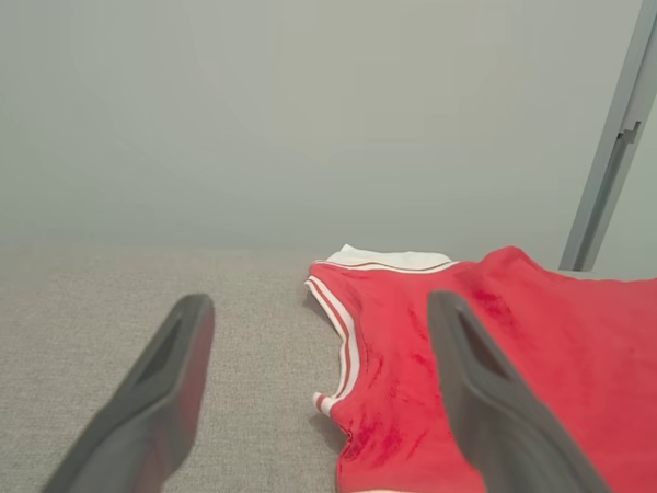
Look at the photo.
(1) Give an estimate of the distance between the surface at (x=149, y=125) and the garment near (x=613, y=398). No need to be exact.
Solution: 26 in.
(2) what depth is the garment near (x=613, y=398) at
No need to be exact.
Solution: 13 in.
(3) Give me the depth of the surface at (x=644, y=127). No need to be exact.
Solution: 33 in.
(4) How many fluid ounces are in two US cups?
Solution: 16 fluid ounces.
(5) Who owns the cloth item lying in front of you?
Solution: I can't tell from the photo.
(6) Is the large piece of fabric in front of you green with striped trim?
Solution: No, the fabric is red.
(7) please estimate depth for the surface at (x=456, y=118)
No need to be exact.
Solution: 31 in.
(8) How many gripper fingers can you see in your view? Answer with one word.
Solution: Two
